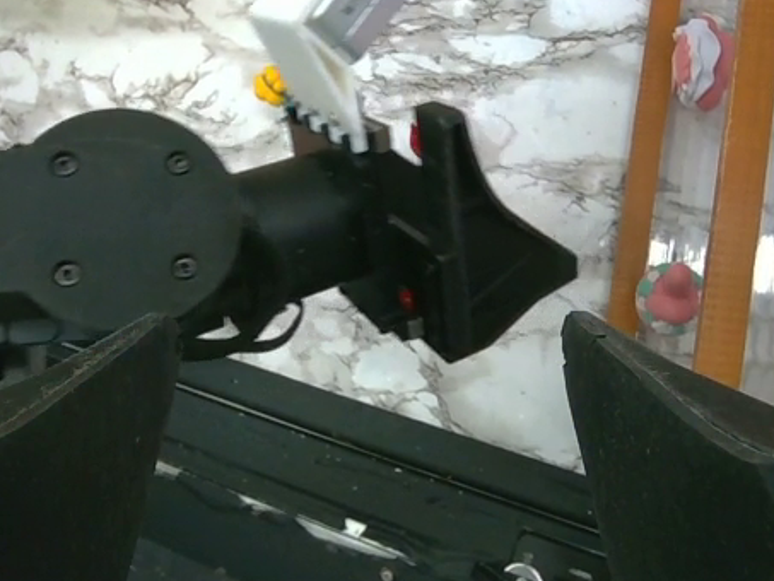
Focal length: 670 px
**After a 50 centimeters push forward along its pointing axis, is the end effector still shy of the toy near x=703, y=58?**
no

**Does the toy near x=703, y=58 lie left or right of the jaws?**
right

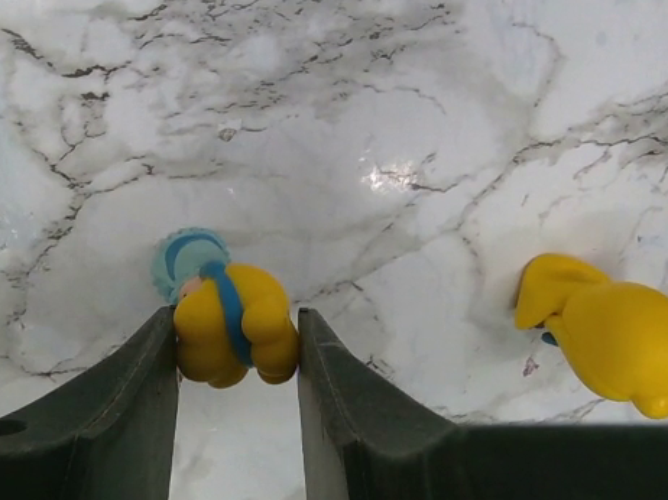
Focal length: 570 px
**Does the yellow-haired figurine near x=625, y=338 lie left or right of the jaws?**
right

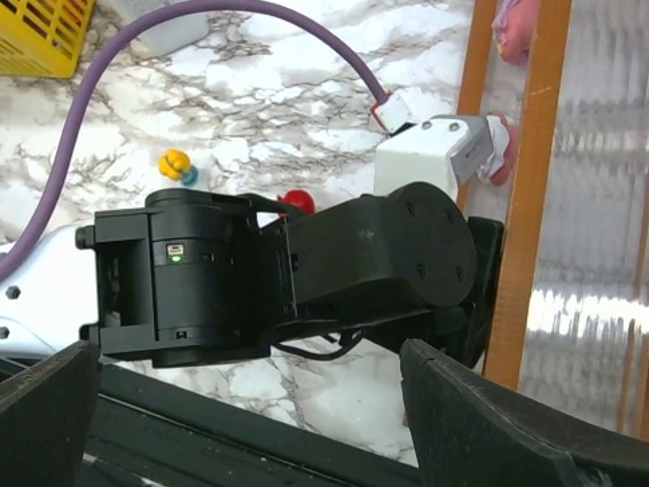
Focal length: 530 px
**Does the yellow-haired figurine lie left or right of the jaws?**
left

